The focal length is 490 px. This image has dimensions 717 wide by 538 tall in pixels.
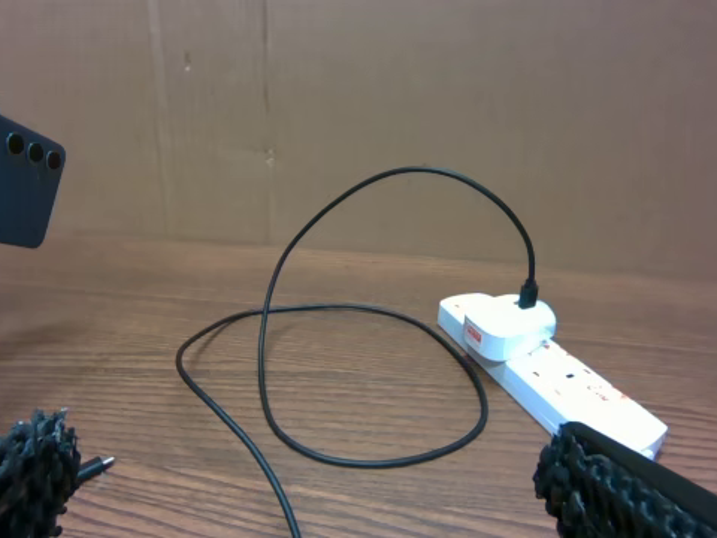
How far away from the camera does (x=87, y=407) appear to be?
1.157ft

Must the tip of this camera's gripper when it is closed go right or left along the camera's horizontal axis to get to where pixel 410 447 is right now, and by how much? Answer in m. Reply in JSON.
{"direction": "right", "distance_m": 0.043}

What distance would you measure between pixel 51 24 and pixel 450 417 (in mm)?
632

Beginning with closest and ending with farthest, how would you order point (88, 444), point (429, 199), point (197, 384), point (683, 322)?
1. point (88, 444)
2. point (197, 384)
3. point (683, 322)
4. point (429, 199)

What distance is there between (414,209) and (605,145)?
0.222 meters

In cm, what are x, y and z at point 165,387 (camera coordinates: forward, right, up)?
(37.9, -15.6, -9.6)

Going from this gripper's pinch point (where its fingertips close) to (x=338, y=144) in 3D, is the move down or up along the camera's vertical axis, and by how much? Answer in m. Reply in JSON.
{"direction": "up", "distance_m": 0.185}

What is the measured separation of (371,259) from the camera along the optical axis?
617 mm

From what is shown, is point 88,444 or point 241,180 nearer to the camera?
point 88,444

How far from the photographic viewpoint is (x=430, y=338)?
461mm

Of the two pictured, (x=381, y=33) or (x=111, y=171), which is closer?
(x=381, y=33)

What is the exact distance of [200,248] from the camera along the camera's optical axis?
2.057 feet

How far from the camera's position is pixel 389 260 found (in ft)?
2.016

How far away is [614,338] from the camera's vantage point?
478 millimetres

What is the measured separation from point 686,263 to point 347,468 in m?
0.510

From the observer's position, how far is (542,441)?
0.351m

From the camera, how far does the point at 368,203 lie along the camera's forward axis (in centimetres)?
61.3

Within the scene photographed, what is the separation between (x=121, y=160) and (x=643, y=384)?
0.631 metres

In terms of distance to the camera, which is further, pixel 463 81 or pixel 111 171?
pixel 111 171

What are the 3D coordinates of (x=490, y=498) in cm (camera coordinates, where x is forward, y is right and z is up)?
(30.5, 8.1, -14.1)

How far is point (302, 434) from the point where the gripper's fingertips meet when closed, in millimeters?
264

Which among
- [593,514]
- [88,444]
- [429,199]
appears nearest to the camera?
[593,514]

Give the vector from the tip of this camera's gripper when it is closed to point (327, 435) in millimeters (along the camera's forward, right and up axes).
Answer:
(249, -14, -84)

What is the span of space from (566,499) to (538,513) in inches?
9.32

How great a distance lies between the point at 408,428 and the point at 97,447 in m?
0.218

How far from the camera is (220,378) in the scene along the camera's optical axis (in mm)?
392

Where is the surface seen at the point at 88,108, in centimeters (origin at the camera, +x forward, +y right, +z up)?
(59.4, -34.7, 20.7)
